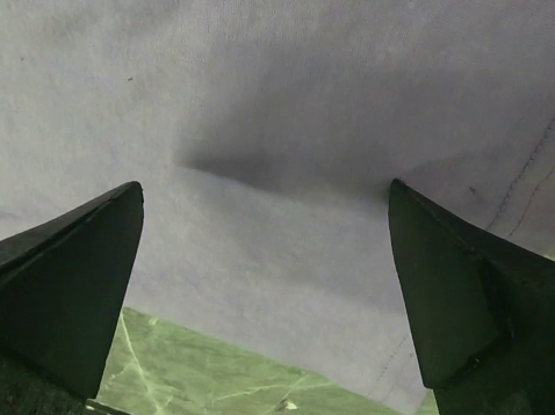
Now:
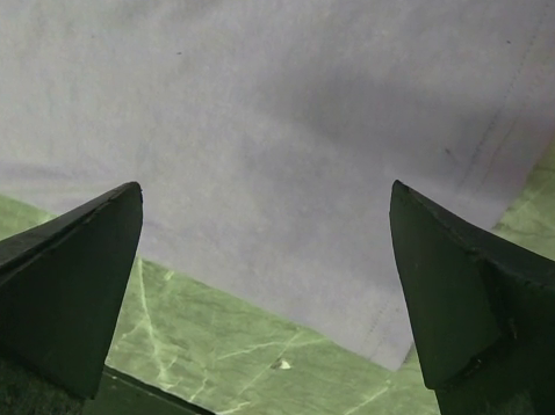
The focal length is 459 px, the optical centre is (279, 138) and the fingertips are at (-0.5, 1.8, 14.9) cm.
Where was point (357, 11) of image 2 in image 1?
[354, 22]
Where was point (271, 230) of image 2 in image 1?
[260, 273]
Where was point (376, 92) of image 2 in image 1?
[383, 121]
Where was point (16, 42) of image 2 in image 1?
out of view
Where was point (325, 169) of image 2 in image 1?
[321, 209]
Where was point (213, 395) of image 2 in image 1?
out of view
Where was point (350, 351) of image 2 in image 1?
[360, 395]
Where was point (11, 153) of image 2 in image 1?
out of view
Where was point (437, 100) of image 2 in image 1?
[460, 130]
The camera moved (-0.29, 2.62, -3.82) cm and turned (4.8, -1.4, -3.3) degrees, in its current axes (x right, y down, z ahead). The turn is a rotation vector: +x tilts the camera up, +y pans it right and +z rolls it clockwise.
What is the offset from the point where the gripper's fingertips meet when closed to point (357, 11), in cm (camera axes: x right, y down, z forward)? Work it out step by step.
Same point in image 1: (354, 22)
Lens distortion: small
With the camera's turn undone = (354, 22) rotated by (-4.8, 1.4, 3.3) degrees = (370, 66)
Disparity in y = 66 - 11 = 55 px
Pixels from centre = 66 - 138 = -72 px
Depth = (focal length * move down - pixels from centre * move ahead) / disparity = (459 * 2.62 - (-72) * (-3.82)) / 55 = (1202.58 - 275.04) / 55 = 927.54 / 55 = 16.9 cm
Right of the camera = (x - centre x) * depth / focal length = (357 - 279) * 16.9 / 459 = 2.9 cm
Down from the camera = (y - centre y) * depth / focal length = (11 - 138) * 16.9 / 459 = -4.7 cm
Offset = (right, down, depth) - fingertips = (2.9, -4.7, 16.9) - (-0.5, 1.8, 14.9) = (3.4, -6.5, 2.0) cm
Is that point where the fingertips would close? no
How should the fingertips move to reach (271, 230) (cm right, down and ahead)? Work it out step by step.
Same point in image 1: (260, 273)
Lens distortion: small
With the camera's turn undone = (260, 273) rotated by (-4.8, 1.4, 3.3) degrees = (262, 315)
Disparity in y = 315 - 230 = 85 px
Pixels from centre = 315 - 138 = 177 px
Depth = (focal length * move down - pixels from centre * move ahead) / disparity = (459 * 2.62 - 177 * (-3.82)) / 85 = (1202.58 - (-676.14)) / 85 = 1878.72 / 85 = 22.1 cm
Right of the camera = (x - centre x) * depth / focal length = (271 - 279) * 22.1 / 459 = -0.4 cm
Down from the camera = (y - centre y) * depth / focal length = (230 - 138) * 22.1 / 459 = 4.4 cm
Offset = (right, down, depth) - fingertips = (-0.4, 4.4, 22.1) - (-0.5, 1.8, 14.9) = (0.1, 2.6, 7.2) cm
Is that point where the fingertips would close? no
